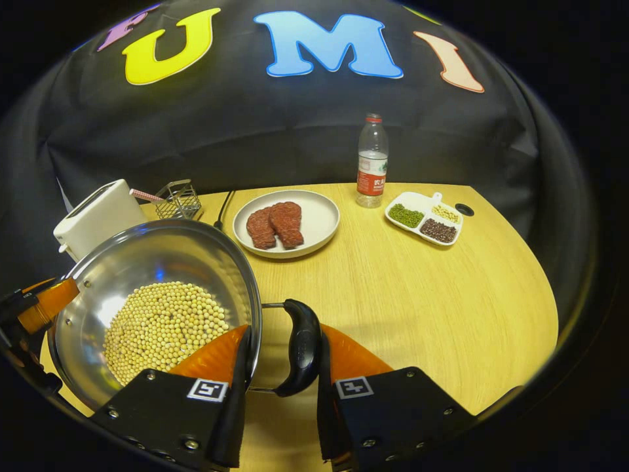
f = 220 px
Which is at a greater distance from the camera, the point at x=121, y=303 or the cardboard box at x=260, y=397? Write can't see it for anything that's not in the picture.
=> can't see it
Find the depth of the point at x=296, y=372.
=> 9.0 centimeters
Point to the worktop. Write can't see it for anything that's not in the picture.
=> x=419, y=295
